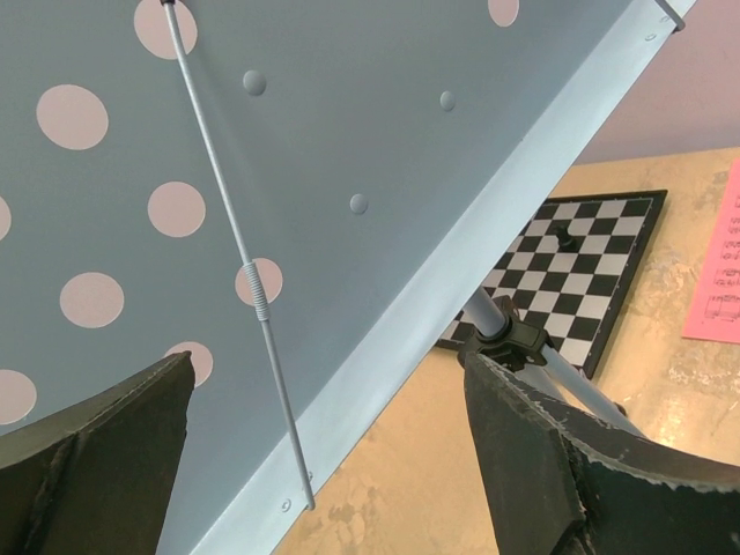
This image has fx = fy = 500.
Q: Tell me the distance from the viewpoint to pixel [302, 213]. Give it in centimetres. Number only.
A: 20.2
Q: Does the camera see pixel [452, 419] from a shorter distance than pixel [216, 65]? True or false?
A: false
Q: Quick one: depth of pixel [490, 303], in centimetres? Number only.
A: 31.7
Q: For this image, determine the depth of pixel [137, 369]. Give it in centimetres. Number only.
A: 18.1
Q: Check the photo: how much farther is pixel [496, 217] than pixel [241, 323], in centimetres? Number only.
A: 3.7
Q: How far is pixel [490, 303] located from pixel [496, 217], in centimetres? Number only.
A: 9.5
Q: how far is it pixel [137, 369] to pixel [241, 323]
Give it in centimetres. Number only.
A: 4.2
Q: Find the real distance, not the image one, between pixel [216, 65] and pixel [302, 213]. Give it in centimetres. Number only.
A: 6.2
